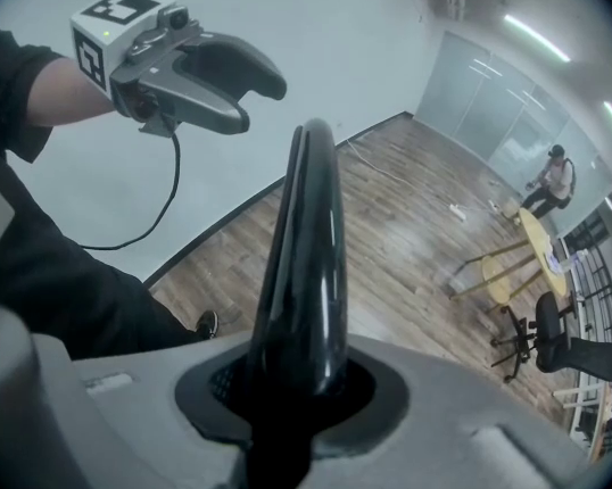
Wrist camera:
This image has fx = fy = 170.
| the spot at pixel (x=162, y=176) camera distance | 627mm |
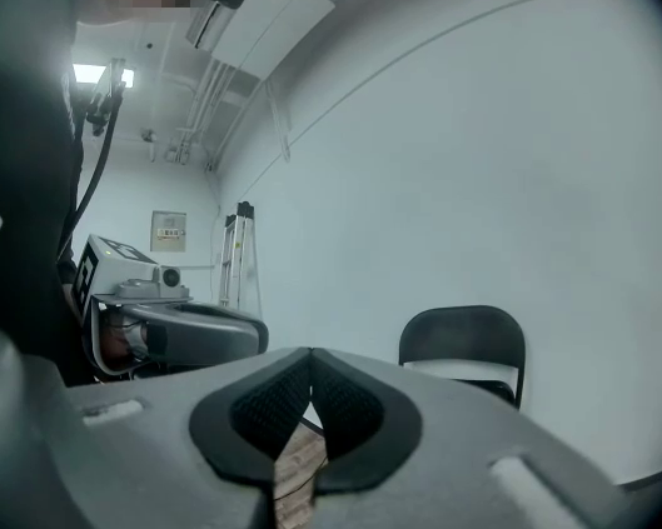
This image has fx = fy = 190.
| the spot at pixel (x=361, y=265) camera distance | 946mm |
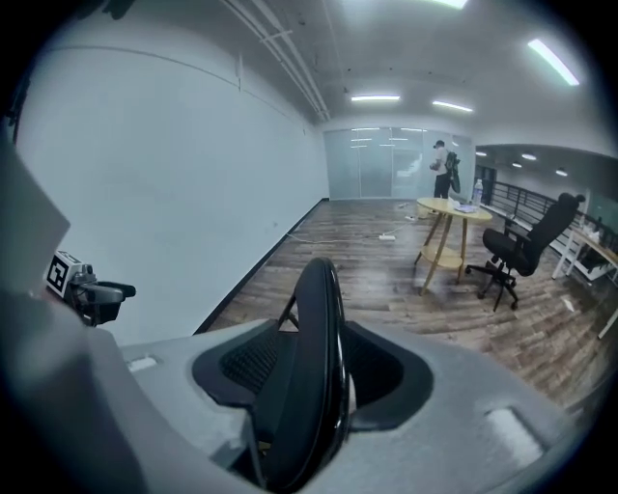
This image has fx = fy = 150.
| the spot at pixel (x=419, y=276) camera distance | 1215mm |
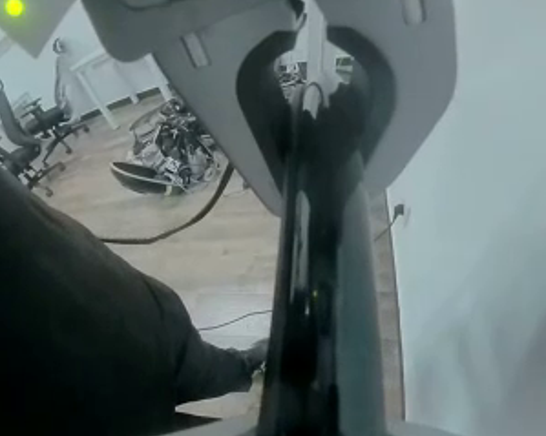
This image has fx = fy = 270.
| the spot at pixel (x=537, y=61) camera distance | 208mm |
